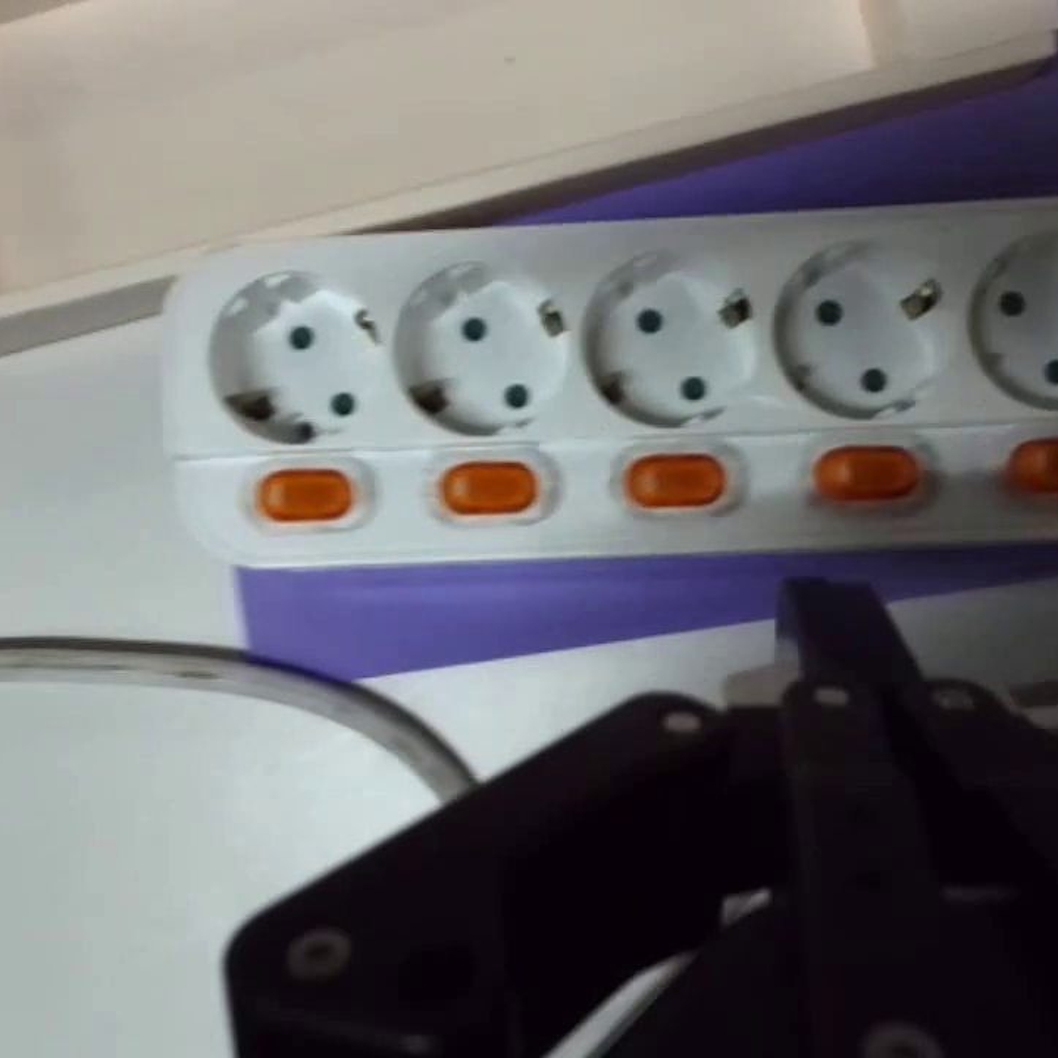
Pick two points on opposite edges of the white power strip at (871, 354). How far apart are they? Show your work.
Actual size ≈ 7.3 cm
Edge pixels: (865, 210), (881, 546)
Size in pixels = √((881 - 865)² + (546 - 210)²) = 336 px
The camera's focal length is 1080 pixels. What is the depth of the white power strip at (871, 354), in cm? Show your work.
Distance = focal length × actual size / size in pixels = 1080 × 7.3 / 336 = 23.5 cm
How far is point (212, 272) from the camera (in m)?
0.241
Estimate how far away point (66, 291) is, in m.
0.258
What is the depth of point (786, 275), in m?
0.234
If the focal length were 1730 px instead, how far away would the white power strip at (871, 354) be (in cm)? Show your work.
Distance = focal length × actual size / size in pixels = 1730 × 7.3 / 336 = 37.6 cm
